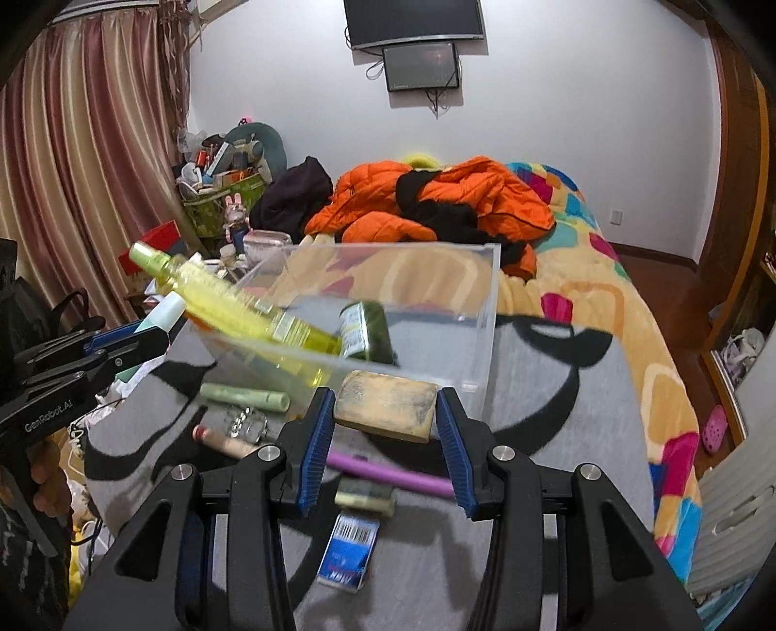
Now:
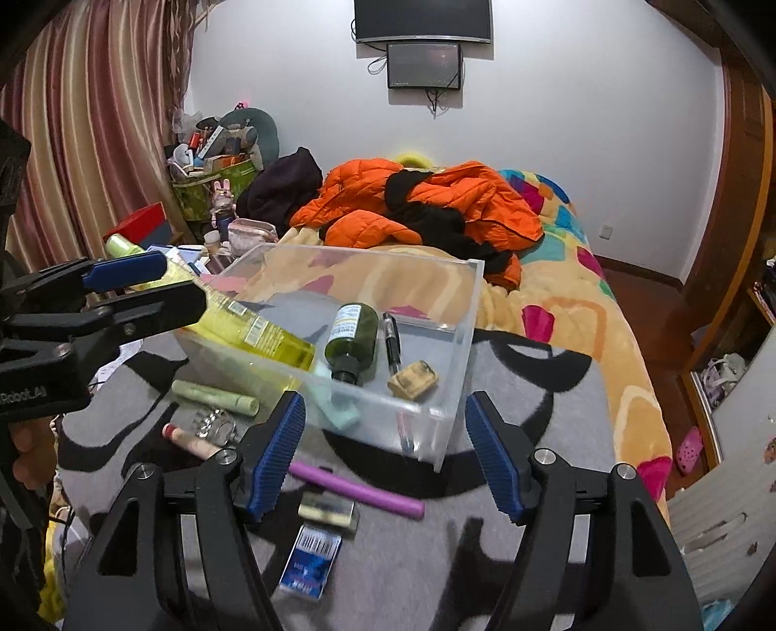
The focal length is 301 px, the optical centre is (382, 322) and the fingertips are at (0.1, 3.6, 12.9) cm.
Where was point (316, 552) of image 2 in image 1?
[355, 540]
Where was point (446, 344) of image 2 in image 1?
[470, 330]
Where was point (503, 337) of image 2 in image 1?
[525, 320]
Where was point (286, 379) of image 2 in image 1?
[315, 373]
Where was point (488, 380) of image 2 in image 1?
[514, 359]
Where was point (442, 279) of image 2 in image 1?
[460, 271]
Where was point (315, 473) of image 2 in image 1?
[351, 462]
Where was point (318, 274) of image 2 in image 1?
[337, 277]
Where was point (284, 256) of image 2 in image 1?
[303, 261]
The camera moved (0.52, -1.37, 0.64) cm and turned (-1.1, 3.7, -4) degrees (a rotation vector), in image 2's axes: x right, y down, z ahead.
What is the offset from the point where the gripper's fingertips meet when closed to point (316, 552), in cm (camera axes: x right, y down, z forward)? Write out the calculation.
Match in image 1: (355, 540)
Lens distortion: too large to triangulate
Depth by eye: about 14.3 cm
Right of the camera: about -4.1 cm
Down from the camera: about 14.3 cm
Offset = (right, down, depth) - fingertips = (-4.1, 14.3, 14.3) - (0.1, 3.6, 12.9) = (-4.2, 10.7, 1.4) cm
Would closing now pinch that exact spot? no
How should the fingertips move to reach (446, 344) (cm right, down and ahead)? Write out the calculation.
Match in image 1: (470, 330)
Lens distortion: small
Without the rotation = (470, 330) rotated by (1.1, -3.7, 4) degrees = (449, 329)
Shift in y = 329 - 344 = -15 px
Pixels from centre = 329 - 322 = 7 px
Depth = (focal length * move down - pixels from centre * move ahead) / shift = (301 * (-1.37) - 7 * 0.64) / (-15) = (-412.37 - 4.48) / (-15) = -416.85 / (-15) = 27.8 cm
Right of the camera: about 6.1 cm
Down from the camera: about 2.1 cm
Offset = (right, down, depth) - fingertips = (6.1, 2.1, 27.8) - (0.1, 3.6, 12.9) = (6.0, -1.5, 14.9) cm
Would closing now pinch that exact spot? no
